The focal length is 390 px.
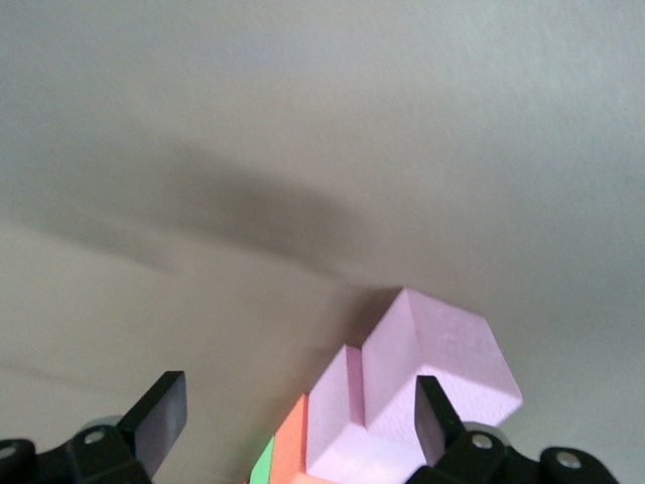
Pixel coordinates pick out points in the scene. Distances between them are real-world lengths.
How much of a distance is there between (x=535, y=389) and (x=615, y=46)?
222 mm

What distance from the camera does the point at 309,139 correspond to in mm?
189

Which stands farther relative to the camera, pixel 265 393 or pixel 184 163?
pixel 265 393

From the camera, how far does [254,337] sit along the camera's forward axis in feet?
0.852

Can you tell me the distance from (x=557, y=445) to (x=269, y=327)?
257 millimetres

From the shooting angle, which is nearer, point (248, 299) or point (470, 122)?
point (470, 122)

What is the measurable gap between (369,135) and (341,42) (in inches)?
1.67

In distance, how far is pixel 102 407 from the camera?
305 millimetres

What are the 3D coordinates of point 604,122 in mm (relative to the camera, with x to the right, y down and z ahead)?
(130, -58, 180)

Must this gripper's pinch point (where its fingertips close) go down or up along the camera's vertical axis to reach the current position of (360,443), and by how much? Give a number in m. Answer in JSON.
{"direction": "down", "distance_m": 0.048}

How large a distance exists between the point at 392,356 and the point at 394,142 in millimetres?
114

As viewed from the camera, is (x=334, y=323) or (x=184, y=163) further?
(x=334, y=323)

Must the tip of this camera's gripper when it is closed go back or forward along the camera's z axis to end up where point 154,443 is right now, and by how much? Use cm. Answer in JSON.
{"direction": "back", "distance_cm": 4.0}

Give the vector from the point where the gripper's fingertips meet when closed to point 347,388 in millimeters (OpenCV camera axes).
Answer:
(23, 22, 66)

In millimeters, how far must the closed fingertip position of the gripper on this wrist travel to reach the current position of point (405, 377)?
58

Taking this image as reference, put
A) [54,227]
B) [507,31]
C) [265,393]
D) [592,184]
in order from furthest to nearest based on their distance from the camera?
1. [265,393]
2. [54,227]
3. [592,184]
4. [507,31]

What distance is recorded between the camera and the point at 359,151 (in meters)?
0.191

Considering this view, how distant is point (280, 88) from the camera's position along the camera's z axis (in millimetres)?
177

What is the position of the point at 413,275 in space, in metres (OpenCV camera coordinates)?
(0.052, 0.017, 0.229)

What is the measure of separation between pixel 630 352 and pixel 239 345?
0.854 ft

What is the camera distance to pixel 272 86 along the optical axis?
17.6 cm

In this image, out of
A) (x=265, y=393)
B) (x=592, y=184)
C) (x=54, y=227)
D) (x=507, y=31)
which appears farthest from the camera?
(x=265, y=393)

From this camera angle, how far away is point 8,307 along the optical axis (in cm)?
25.2

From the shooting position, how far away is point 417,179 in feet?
0.649

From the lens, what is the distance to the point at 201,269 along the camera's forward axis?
0.760ft

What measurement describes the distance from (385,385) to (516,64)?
167 mm

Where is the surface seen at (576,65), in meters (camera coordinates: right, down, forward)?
(0.109, -0.079, 0.168)
